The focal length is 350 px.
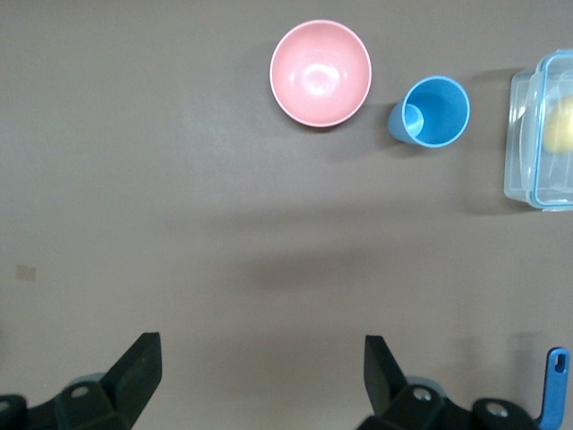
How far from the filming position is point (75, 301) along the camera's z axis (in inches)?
21.66

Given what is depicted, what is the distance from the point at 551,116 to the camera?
480mm

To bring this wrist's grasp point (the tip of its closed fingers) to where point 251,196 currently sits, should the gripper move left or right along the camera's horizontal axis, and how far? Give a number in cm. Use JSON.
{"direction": "left", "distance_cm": 4.7}

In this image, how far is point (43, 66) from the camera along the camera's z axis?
19.61 inches

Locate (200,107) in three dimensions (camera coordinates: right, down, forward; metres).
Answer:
(-0.130, -0.160, 0.510)

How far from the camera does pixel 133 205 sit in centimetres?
52.9

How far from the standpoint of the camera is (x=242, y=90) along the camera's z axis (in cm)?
50.8

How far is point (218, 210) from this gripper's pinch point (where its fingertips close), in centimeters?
38.7

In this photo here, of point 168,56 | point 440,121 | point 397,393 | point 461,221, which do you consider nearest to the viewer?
point 397,393

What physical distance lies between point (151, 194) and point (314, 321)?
1.064 feet

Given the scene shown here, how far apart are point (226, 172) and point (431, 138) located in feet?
0.979

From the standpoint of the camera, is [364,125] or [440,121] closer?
[440,121]

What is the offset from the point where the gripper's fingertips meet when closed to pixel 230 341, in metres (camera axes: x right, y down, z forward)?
(-0.084, 0.145, 0.400)

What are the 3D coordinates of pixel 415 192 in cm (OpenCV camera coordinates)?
(19.6, -3.7, 53.5)

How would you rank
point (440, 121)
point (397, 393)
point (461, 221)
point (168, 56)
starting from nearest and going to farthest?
point (397, 393)
point (440, 121)
point (168, 56)
point (461, 221)

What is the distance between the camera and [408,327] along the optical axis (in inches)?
22.28

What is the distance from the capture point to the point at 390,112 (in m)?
0.502

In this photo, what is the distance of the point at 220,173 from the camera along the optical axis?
0.525 metres

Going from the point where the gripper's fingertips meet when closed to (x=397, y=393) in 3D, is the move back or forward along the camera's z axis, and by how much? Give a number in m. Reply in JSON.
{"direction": "back", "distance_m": 0.054}

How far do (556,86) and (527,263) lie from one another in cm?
26.9

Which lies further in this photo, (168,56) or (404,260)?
(404,260)

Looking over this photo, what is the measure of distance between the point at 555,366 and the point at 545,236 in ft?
0.635

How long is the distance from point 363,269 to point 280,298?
0.457ft

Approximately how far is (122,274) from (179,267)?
9.2 cm

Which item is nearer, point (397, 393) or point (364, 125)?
point (397, 393)

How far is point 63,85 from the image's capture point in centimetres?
50.2

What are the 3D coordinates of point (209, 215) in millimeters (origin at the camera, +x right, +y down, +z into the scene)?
(-121, -1, 534)
